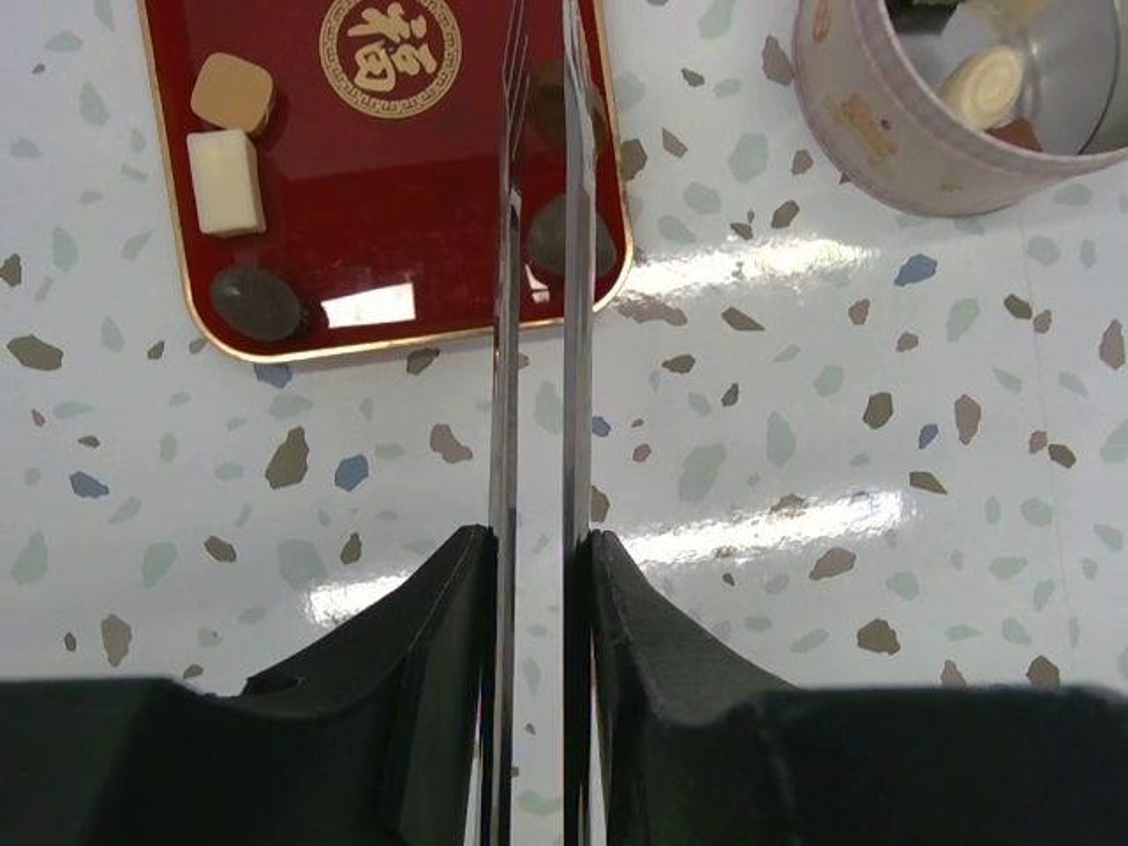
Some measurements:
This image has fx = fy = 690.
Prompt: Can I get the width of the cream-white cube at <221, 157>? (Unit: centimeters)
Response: 2.3 cm, roughly.

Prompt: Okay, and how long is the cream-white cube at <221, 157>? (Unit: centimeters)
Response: I'd put the cream-white cube at <221, 157> at 3.8 cm.

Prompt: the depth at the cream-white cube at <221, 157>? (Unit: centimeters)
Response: Roughly 25.0 cm from the viewpoint.

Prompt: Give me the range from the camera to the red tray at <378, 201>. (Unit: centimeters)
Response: 27.2 cm, roughly.

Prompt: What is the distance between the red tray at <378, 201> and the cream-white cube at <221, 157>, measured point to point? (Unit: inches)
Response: About 2.2 in.

